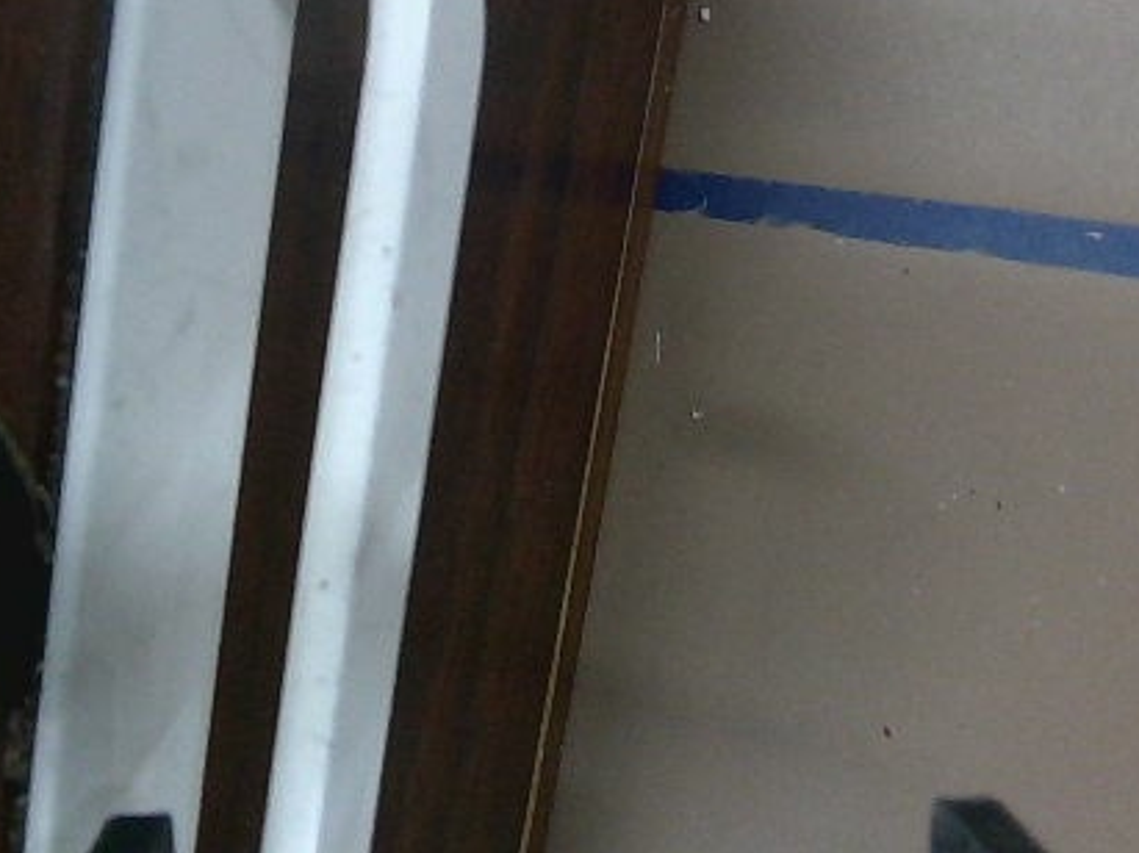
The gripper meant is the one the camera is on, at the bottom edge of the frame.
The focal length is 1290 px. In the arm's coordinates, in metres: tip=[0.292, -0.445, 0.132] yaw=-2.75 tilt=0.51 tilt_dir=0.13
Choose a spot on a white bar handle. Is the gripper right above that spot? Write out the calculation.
White bar handle: at (358, 394)
Where the gripper would land: (803, 647)
Error right in the image ≈ -0.005 m
Error up in the image ≈ 0.056 m
Image right, in the arm's axes = (cos(yaw), sin(yaw)) = (cos(-2.75), sin(-2.75)) = (-0.924, -0.382)
Image up, in the arm's axes = (-sin(yaw), cos(yaw)) = (0.382, -0.924)
Move = error right × image right + error up × image up = -0.005 × (-0.924, -0.382) + 0.056 × (0.382, -0.924) = (0.026, -0.050) m
Target = tip + move = (0.292, -0.445) + (0.026, -0.050) = (0.318, -0.495) m
Distance to move = √(0.026² + (-0.050)²) = 0.056 m
Lined up (within 0.02 m)? 0.056 ≥ 0.02, so no
